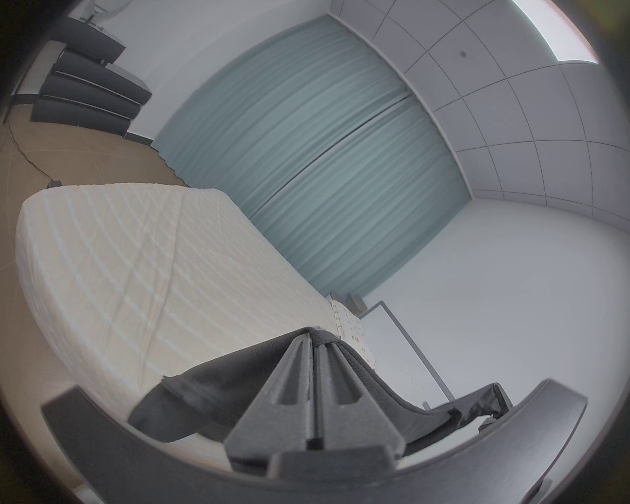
1. Please give distance of the spot at pixel <380, 213> from the spot at pixel <226, 303>. I need it in m. Answer in JSON.
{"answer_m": 1.80}
2. distance camera the spot at pixel <380, 213>
I need it in m. Answer in JSON.
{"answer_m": 1.86}
3. i need the depth for the spot at pixel <174, 295>
I need it in m. Answer in JSON.
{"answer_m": 0.41}
4. The spot at pixel <267, 305> or the spot at pixel <442, 186>: which one is farther away from the camera? Answer in JSON.
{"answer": "spot at pixel <442, 186>"}
5. Camera-to-spot at pixel <465, 248> range in m? Answer in JSON.
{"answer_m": 1.50}
6. Can you tell how far the spot at pixel <296, 107> is from the camera in m? Answer in JSON.
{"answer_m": 1.44}
7. At what distance from the camera does the spot at pixel <226, 303> appear in m? Answer in JSON.
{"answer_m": 0.59}
